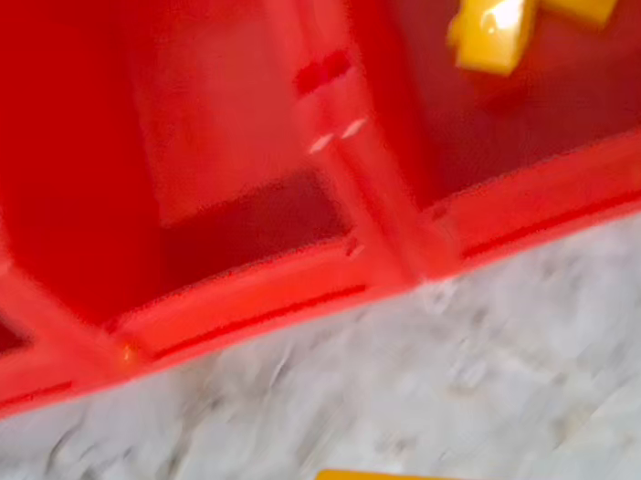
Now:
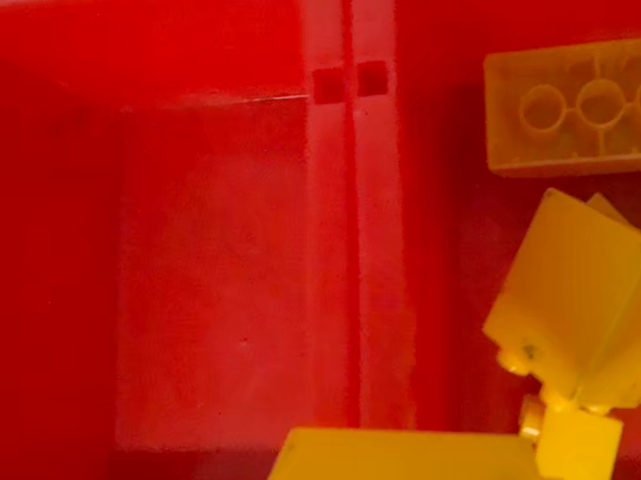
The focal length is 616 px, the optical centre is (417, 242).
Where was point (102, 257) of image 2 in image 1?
[120, 75]
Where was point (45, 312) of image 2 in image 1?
[84, 100]
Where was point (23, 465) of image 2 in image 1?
[93, 207]
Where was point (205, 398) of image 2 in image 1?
[225, 158]
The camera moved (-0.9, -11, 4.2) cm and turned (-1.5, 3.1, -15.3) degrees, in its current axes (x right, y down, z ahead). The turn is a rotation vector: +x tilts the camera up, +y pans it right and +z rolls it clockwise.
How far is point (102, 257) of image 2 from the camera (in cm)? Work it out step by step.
Match in image 1: (120, 75)
Lens distortion: small, but non-square pixels can throw off triangulation
Depth by eye ≈ 20.8 cm
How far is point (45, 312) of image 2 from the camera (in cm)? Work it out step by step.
Match in image 1: (84, 100)
Lens distortion: small, but non-square pixels can throw off triangulation
Depth by eye ≈ 18.4 cm
